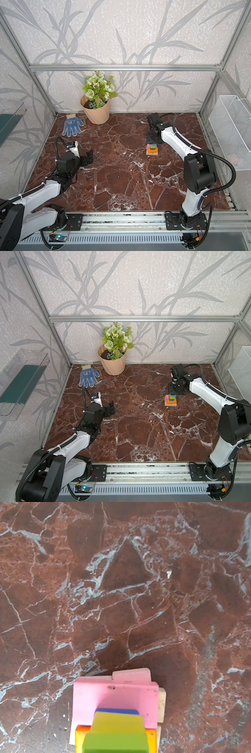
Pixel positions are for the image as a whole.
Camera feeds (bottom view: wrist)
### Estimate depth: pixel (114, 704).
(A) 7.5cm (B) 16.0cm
B

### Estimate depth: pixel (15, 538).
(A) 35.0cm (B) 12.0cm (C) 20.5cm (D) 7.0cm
C

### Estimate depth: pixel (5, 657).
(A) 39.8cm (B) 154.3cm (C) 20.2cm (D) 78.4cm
C

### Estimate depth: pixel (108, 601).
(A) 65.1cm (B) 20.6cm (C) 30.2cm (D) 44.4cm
B

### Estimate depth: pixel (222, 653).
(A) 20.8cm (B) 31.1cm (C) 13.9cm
A

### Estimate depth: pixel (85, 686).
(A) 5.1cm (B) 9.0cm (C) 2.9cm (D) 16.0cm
D

